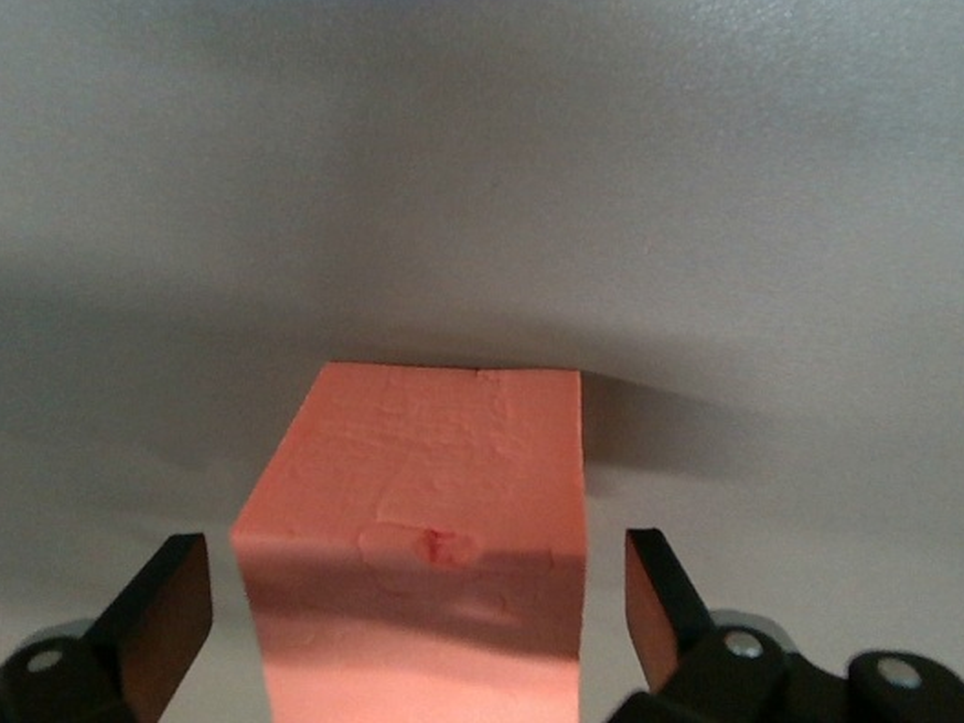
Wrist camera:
Right now, the block is 45 millimetres from the gripper tips.
